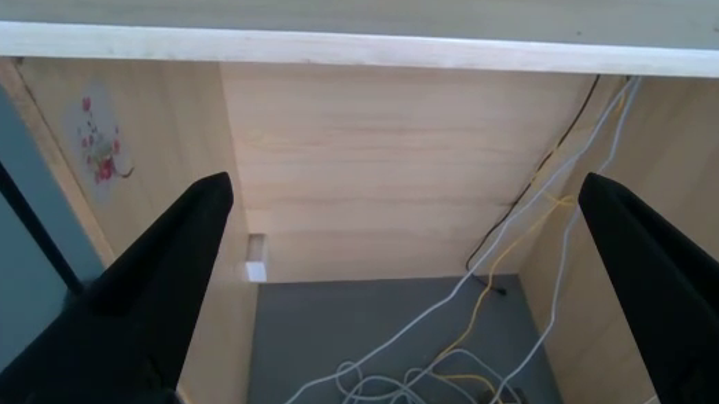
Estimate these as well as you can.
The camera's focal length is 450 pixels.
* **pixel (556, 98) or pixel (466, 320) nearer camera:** Pixel (556, 98)
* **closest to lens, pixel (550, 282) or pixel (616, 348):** Pixel (616, 348)
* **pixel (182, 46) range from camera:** 9 inches
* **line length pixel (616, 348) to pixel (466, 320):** 15 inches
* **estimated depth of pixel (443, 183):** 39 inches
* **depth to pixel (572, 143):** 36 inches
